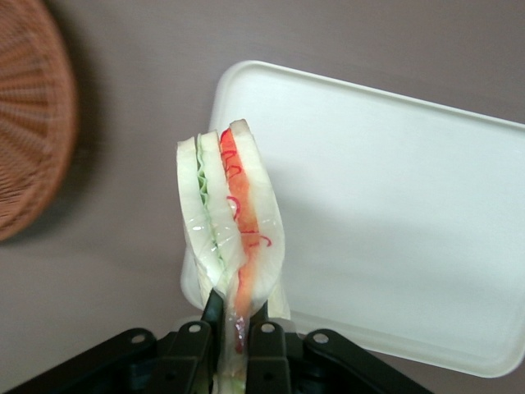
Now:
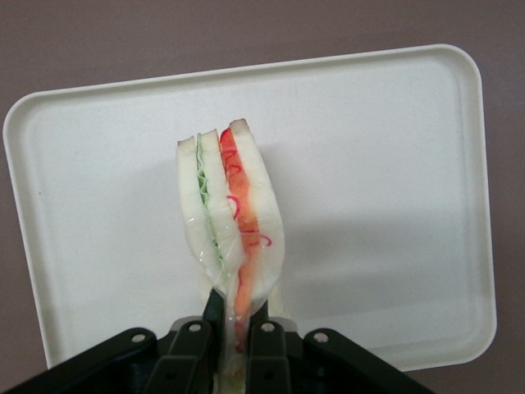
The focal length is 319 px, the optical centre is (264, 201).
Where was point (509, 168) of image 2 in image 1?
out of view
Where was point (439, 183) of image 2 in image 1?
out of view
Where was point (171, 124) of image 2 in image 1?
[347, 121]
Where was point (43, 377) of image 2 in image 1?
on the gripper
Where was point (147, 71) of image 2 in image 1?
[345, 72]
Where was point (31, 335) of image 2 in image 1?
[178, 237]
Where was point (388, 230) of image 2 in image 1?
[472, 262]
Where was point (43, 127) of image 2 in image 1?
[249, 87]
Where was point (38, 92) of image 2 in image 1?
[258, 60]
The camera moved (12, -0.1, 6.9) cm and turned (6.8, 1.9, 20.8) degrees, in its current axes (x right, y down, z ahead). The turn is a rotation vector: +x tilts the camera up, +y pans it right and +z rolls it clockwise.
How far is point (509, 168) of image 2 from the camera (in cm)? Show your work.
In image 1: out of view, so can't triangulate
Estimated depth ~ 26.9 cm
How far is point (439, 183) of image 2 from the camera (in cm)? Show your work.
In image 1: out of view, so can't triangulate
Estimated depth ~ 26.8 cm
